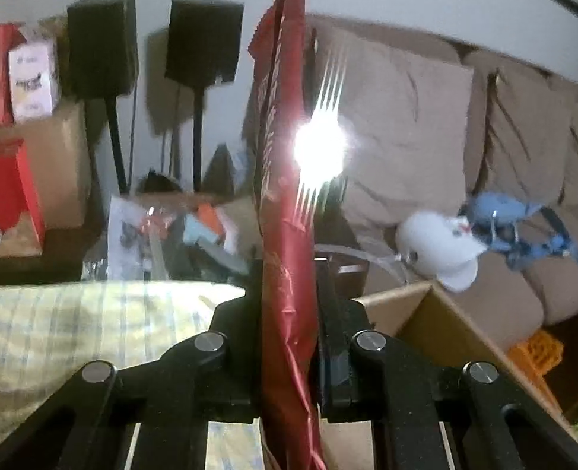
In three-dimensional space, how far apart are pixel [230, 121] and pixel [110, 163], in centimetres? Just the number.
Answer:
41.0
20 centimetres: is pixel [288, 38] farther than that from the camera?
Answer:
no
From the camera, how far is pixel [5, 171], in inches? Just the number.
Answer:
21.2
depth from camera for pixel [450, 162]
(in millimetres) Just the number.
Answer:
1017
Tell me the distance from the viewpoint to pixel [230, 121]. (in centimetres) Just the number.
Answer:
113.7
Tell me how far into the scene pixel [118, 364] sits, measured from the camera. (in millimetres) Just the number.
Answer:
341
